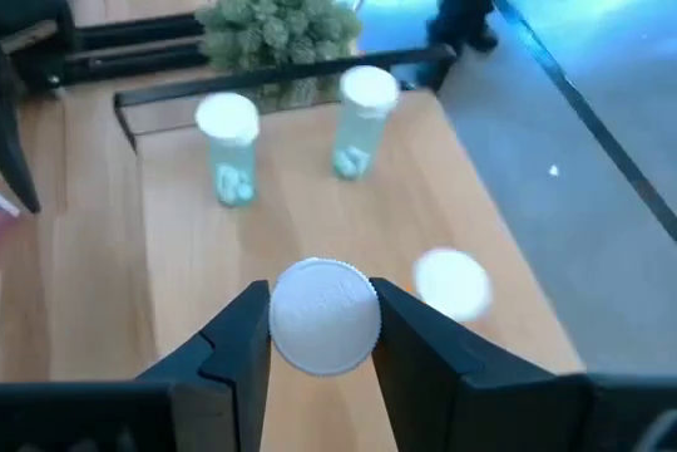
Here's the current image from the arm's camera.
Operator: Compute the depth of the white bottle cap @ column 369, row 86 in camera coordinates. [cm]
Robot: 18.9
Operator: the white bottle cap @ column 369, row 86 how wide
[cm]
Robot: 2.7
